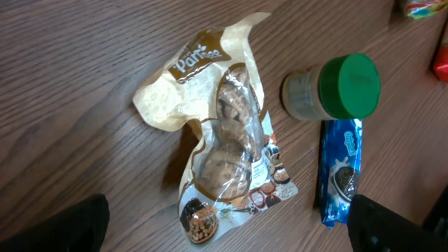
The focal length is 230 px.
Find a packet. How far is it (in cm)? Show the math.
Location: (203, 93)
Edge pixels: (193, 38), (260, 211)
Size in the image = √((260 − 193)² + (211 − 38)²) = 186 px
Actual size ≈ 18.2 cm
Distance from the camera = focal length × actual size / size in the image = 230 × 18.2 / 186 = 22.5 cm
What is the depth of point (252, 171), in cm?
21.6
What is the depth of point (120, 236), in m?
0.209
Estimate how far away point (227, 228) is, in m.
0.204
